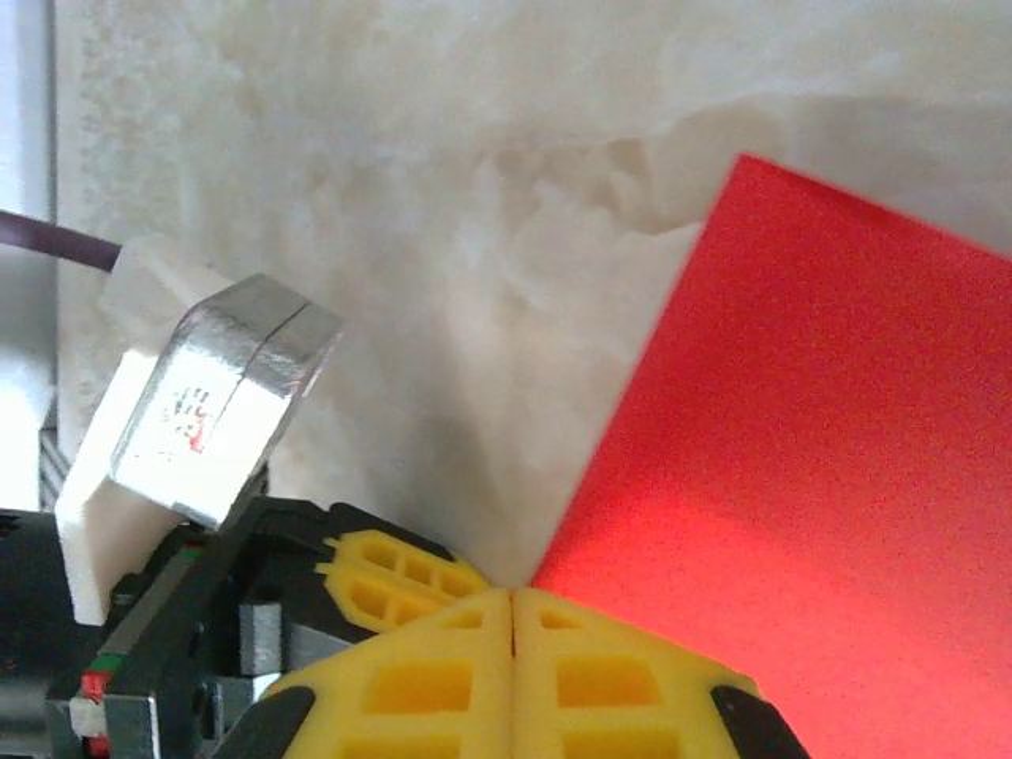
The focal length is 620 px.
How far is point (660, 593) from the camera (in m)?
0.145
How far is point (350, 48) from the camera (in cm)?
20.8
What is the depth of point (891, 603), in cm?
11.3
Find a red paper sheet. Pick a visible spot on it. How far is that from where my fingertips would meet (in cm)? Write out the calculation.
Where the fingertips would meet: at (510, 621), depth: about 9.3 cm
Red paper sheet: at (792, 505), depth: about 12.3 cm
Forward = object depth - fingertip depth = 12.3 - 9.3 = 3.0 cm
Right of the fingertips: about 5.7 cm
Down from the fingertips: about -1.2 cm
Total distance = sqrt(forward^2 + right^2 + down^2) = sqrt(3.0^2 + 5.7^2 + (-1.2)^2) = 6.6 cm
